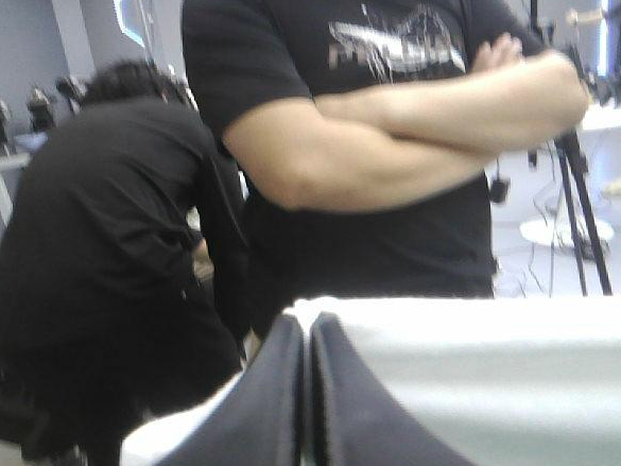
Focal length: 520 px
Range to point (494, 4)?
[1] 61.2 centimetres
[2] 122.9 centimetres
1
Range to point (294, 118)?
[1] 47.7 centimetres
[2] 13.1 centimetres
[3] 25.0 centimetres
1
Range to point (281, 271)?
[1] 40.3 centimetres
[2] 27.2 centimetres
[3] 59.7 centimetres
3
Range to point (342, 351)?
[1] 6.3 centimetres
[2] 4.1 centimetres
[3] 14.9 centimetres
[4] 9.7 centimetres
4
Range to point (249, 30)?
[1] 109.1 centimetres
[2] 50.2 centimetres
2
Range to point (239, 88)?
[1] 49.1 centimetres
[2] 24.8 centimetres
1
